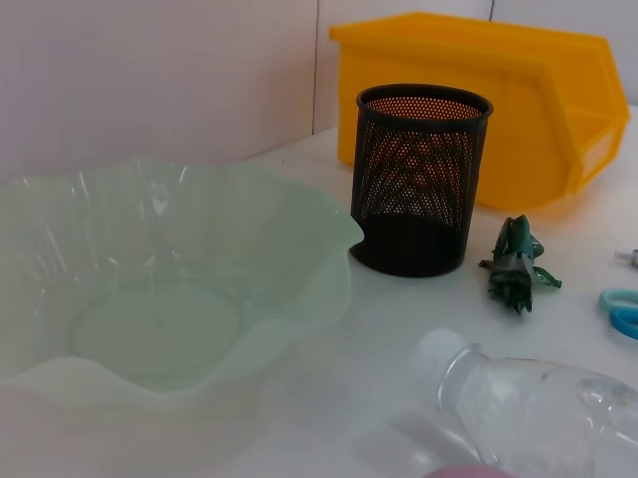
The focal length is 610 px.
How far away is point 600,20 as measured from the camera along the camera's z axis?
0.783 meters

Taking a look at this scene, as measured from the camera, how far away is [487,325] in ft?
1.127

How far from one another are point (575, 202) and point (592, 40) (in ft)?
0.432

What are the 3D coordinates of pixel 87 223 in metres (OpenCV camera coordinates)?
(-0.137, -0.011, 0.372)

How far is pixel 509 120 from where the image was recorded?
1.417 ft

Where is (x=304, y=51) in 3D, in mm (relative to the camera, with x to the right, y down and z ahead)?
(-8, -180, 573)

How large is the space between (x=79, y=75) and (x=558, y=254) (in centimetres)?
34.3

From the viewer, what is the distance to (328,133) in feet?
2.069

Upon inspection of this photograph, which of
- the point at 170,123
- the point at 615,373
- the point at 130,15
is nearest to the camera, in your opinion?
the point at 615,373

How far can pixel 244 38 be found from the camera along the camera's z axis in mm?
507

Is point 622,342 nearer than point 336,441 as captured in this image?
No

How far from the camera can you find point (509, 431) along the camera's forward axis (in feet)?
0.774

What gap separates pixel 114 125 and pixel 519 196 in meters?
0.299

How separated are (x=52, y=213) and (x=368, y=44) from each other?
10.47 inches

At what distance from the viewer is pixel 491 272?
37.3 cm

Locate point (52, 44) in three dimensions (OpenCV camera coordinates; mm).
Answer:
(-161, -123, 380)

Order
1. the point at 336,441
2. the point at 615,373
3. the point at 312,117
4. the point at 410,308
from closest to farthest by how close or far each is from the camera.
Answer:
the point at 336,441 → the point at 615,373 → the point at 410,308 → the point at 312,117

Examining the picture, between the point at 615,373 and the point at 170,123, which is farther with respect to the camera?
the point at 170,123

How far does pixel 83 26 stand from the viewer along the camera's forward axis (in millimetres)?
393

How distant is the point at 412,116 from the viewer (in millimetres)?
409

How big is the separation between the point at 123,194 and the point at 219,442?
187 mm

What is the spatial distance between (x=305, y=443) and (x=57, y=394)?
0.114m

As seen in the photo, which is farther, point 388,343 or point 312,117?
point 312,117
